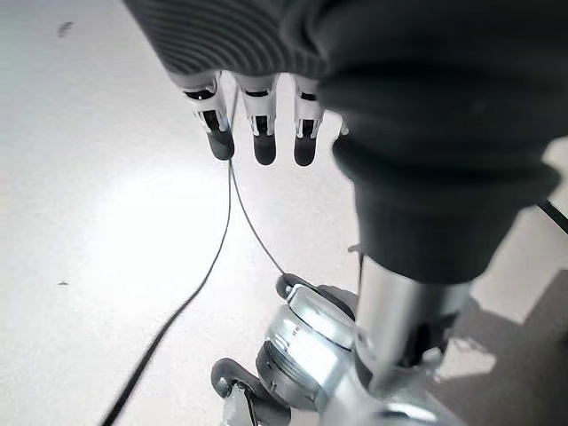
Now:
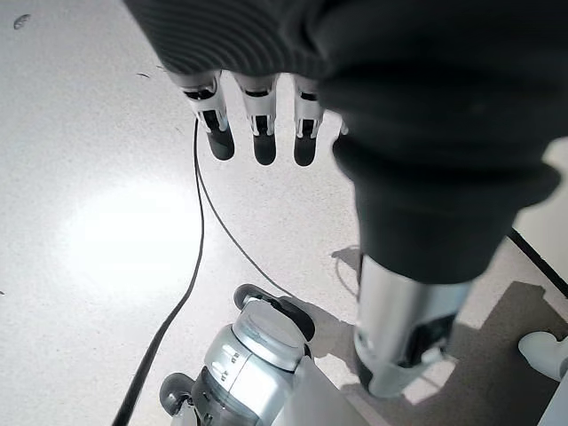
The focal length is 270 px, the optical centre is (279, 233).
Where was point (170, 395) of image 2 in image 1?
[222, 379]
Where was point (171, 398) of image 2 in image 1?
[223, 381]
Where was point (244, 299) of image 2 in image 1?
[286, 288]
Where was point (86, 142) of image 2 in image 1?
[132, 143]
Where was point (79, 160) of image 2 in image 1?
[127, 160]
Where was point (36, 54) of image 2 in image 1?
[82, 60]
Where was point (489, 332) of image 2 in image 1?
[537, 323]
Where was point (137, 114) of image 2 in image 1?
[177, 114]
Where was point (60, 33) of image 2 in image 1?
[102, 37]
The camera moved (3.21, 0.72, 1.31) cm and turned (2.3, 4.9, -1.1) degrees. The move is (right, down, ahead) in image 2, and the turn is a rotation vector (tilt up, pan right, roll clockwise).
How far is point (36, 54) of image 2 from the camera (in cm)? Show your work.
Match in image 1: (82, 60)
Lens distortion: small
With the camera's turn undone = (82, 60) rotated by (-2.3, -4.9, 1.1) degrees = (54, 60)
Parallax in x = 54 − 36 = 18 px
Pixels from centre = 54 − 279 = -225 px
Depth = (focal length × move right − pixels from centre × move ahead) ÷ parallax = (270 × 3.21 − (-225) × 1.31) ÷ 18 = (866.7 − (-294.75)) ÷ 18 = 1161.45 ÷ 18 = 64.5 cm
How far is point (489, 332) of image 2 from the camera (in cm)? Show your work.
Match in image 1: (537, 323)
Lens distortion: small
With the camera's turn undone = (537, 323) rotated by (-2.3, -4.9, 1.1) degrees = (497, 333)
Parallax in x = 497 − 489 = 8 px, too small to triangulate
Depth by eye ≈ 65.5 cm
